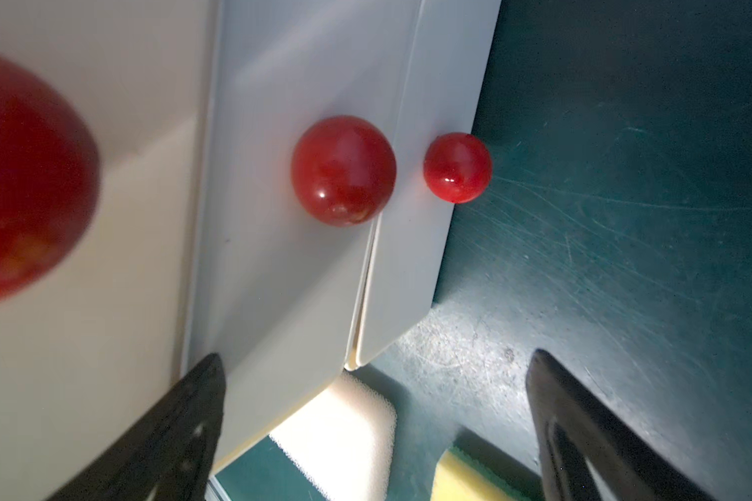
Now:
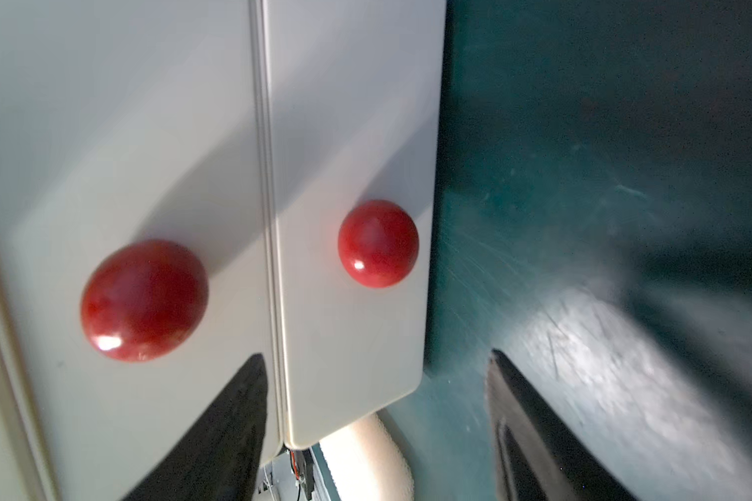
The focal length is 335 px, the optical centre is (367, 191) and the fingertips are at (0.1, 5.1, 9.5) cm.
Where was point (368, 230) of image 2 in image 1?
[458, 152]
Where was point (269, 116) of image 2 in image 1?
[413, 37]
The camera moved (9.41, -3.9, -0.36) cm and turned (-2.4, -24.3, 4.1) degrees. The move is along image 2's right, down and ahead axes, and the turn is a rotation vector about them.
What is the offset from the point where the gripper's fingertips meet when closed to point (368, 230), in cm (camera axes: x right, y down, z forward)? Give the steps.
Same point in image 1: (458, 152)
Lens distortion: small
With the camera's turn undone = (458, 152) rotated by (2.4, 24.3, -4.1) degrees = (640, 112)
Parallax in x = 640 − 368 = 272 px
Pixels from centre = 640 − 367 = 273 px
Depth = (focal length × move right − pixels from centre × move ahead) ÷ parallax = (335 × 9.41 − 273 × (-0.36)) ÷ 272 = (3152.35 − (-98.28)) ÷ 272 = 3250.63 ÷ 272 = 12.0 cm
Right of the camera = (x − centre x) × depth ÷ focal length = (368 − 367) × 12.0 ÷ 335 = 0.0 cm
Down from the camera = (y − centre y) × depth ÷ focal length = (230 − 191) × 12.0 ÷ 335 = 1.4 cm
Offset = (right, down, depth) − fingertips = (0.0, 1.4, 12.0) − (0.1, 5.1, 9.5) = (-0.1, -3.7, 2.5) cm
Between the fingers? no
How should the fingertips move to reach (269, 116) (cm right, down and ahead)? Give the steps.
Same point in image 1: (413, 37)
Lens distortion: small
With the camera's turn undone = (413, 37) rotated by (2.4, 24.3, -4.1) degrees = (565, -17)
Parallax in x = 565 − 269 = 296 px
Pixels from centre = 565 − 367 = 198 px
Depth = (focal length × move right − pixels from centre × move ahead) ÷ parallax = (335 × 9.41 − 198 × (-0.36)) ÷ 296 = (3152.35 − (-71.28)) ÷ 296 = 3223.63 ÷ 296 = 10.9 cm
Right of the camera = (x − centre x) × depth ÷ focal length = (269 − 367) × 10.9 ÷ 335 = -3.2 cm
Down from the camera = (y − centre y) × depth ÷ focal length = (116 − 191) × 10.9 ÷ 335 = -2.4 cm
Offset = (right, down, depth) − fingertips = (-3.2, -2.4, 10.9) − (0.1, 5.1, 9.5) = (-3.3, -7.5, 1.4) cm
Between the fingers? no
